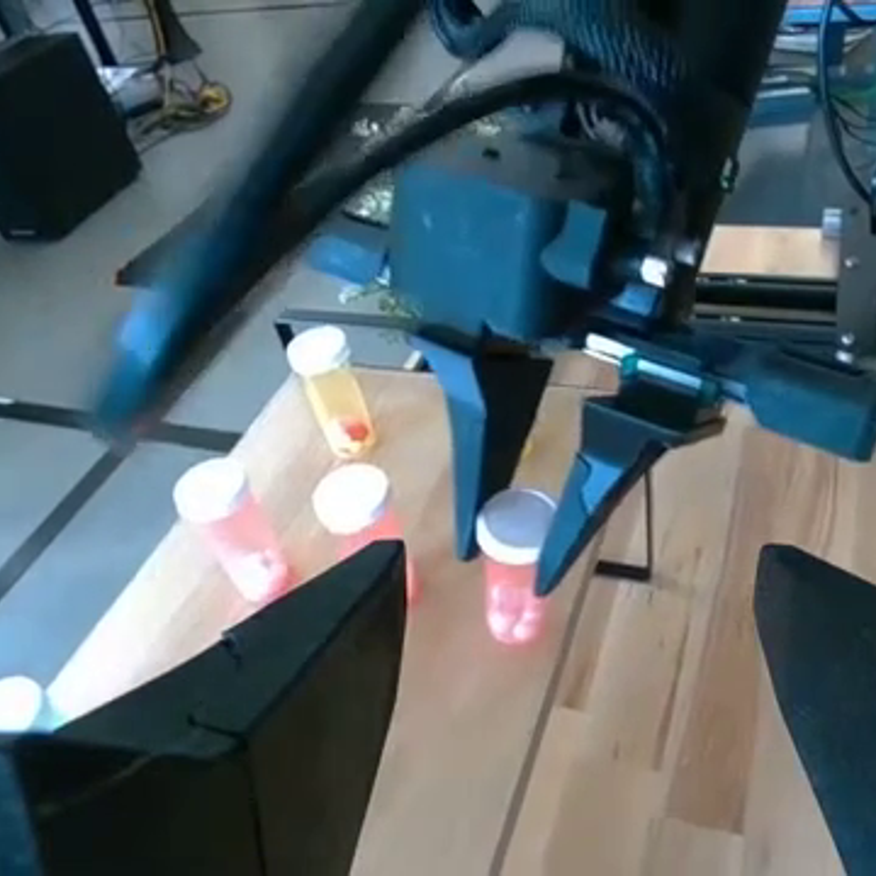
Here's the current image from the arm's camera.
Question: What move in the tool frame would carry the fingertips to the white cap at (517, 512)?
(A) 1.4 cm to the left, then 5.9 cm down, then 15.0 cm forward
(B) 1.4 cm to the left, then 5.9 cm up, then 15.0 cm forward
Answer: (A)

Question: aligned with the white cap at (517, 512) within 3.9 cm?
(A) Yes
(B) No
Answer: (B)

